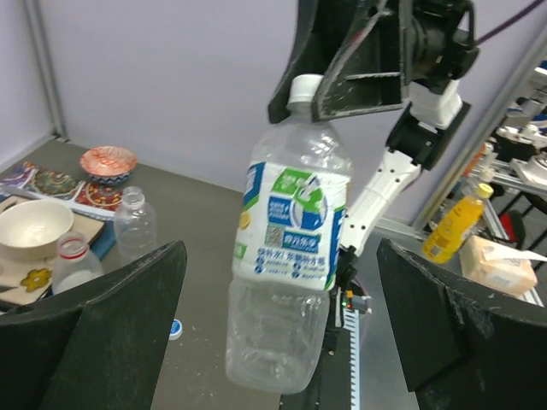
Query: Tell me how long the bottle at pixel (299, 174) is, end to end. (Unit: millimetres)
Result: 195
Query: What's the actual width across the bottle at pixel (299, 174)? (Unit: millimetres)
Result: 60
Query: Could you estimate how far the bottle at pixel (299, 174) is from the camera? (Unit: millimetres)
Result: 191
